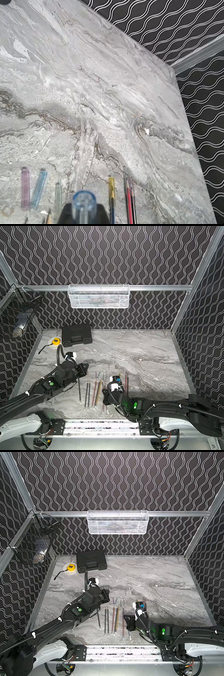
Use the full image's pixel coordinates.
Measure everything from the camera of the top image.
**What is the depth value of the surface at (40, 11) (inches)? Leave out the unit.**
13.6

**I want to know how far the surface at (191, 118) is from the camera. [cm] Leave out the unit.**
76.3

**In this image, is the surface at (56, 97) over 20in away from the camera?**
No

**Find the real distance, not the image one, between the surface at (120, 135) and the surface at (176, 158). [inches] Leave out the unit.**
9.4

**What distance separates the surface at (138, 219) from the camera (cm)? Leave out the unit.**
35.5

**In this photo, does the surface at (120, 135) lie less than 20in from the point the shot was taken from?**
Yes

